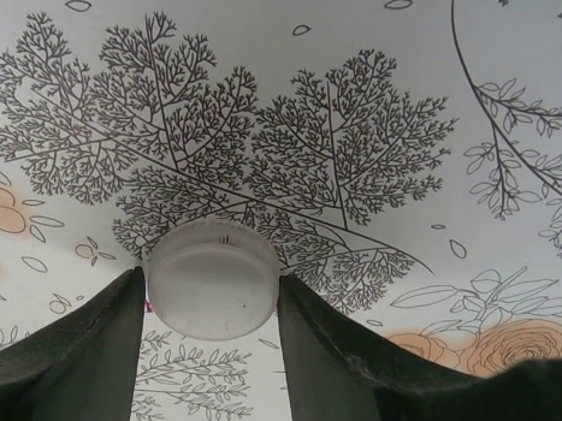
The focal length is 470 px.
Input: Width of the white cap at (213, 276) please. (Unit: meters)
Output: roughly 0.039 meters
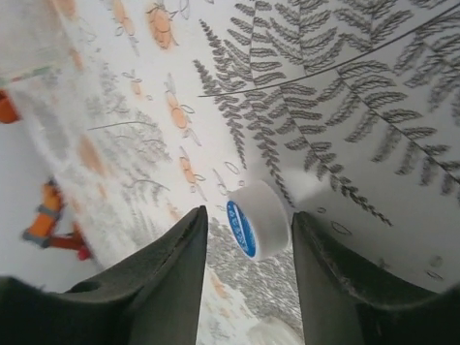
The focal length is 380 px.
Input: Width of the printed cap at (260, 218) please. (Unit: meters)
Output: roughly 0.025 meters
